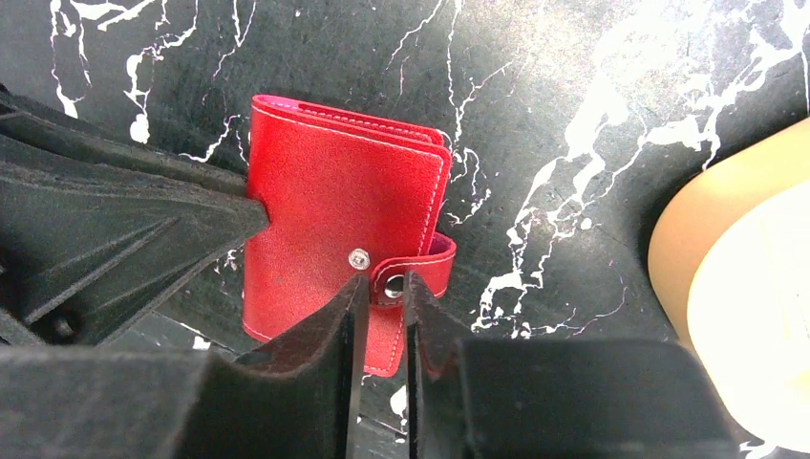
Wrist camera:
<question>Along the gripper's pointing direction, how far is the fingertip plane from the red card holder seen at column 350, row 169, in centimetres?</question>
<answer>3.3</answer>
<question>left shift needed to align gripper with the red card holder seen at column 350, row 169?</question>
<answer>yes</answer>
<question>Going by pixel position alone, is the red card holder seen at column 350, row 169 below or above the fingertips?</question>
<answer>above</answer>
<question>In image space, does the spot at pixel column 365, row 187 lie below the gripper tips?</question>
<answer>no</answer>
